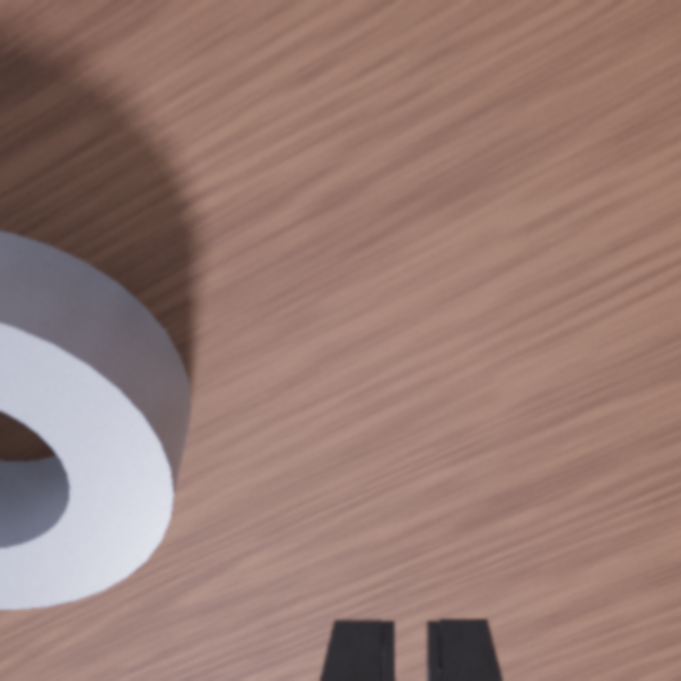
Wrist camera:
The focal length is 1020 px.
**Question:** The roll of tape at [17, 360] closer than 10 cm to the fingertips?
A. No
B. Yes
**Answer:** B

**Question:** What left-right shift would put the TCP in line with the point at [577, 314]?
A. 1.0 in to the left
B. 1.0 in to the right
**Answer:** B

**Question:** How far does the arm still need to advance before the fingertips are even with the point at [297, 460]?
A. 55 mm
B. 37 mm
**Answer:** A

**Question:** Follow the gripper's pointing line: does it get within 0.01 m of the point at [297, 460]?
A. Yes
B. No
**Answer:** B

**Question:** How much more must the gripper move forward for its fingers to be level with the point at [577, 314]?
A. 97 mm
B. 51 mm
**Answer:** B

